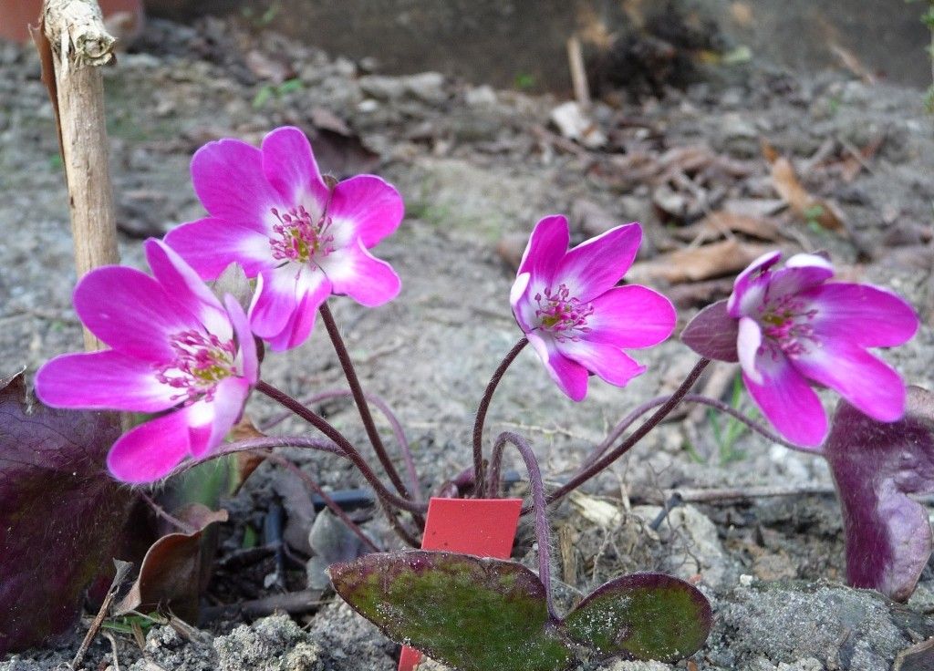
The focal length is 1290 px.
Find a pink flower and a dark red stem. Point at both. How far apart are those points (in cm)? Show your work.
Pink flower: pixel (157, 362), depth ≈ 16.6 cm
Dark red stem: pixel (361, 400), depth ≈ 18.0 cm
Gap across the image ≈ 2.6 cm
Depth gap = 18.0 - 16.6 = 1.4 cm
Straight-line distance = √(gap across the image² + depth gap²) = √(2.6² + 1.4²) = 3.0 cm
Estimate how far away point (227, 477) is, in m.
0.19
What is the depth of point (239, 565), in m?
0.20
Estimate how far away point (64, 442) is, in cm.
17.8
